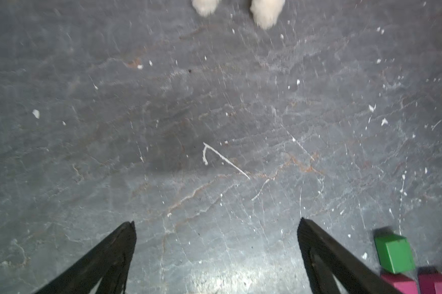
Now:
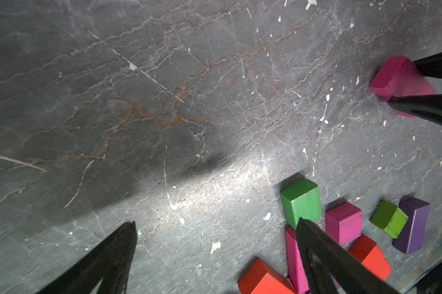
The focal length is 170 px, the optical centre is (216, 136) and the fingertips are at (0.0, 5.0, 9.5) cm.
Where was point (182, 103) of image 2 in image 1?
[313, 160]
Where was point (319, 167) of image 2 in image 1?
[405, 228]
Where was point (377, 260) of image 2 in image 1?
out of view
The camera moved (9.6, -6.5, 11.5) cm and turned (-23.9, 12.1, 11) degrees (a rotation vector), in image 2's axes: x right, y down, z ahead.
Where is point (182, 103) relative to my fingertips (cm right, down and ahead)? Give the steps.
Same point in image 1: (313, 160)
Lens distortion: small
With the camera's turn undone = (313, 160) rotated by (23.9, -12.1, -11) degrees = (269, 74)
Disparity in x = 269 - 182 = 87 px
Pixels from centre = 269 - 216 = 53 px
Depth = (focal length * move right - pixels from centre * move ahead) / disparity = (170 * 9.6 - 53 * 11.5) / 87 = (1632 - 609.5) / 87 = 1022.5 / 87 = 11.8 cm
Right of the camera = (x - centre x) * depth / focal length = (182 - 216) * 11.8 / 170 = -2.4 cm
Down from the camera = (y - centre y) * depth / focal length = (103 - 136) * 11.8 / 170 = -2.3 cm
Offset = (right, down, depth) - fingertips = (-2.4, -2.3, 11.8) - (0.0, 5.0, 9.5) = (-2.4, -7.3, 2.3) cm
Between the fingers? no
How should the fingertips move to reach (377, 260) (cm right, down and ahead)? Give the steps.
Same point in image 1: out of view, so can't triangulate
Depth ~ 19.4 cm
Right of the camera ~ 18.4 cm
Down from the camera ~ 13.3 cm
Offset = (right, down, depth) - fingertips = (18.4, 13.3, 19.4) - (0.0, 5.0, 9.5) = (18.4, 8.3, 9.9) cm
Between the fingers? no
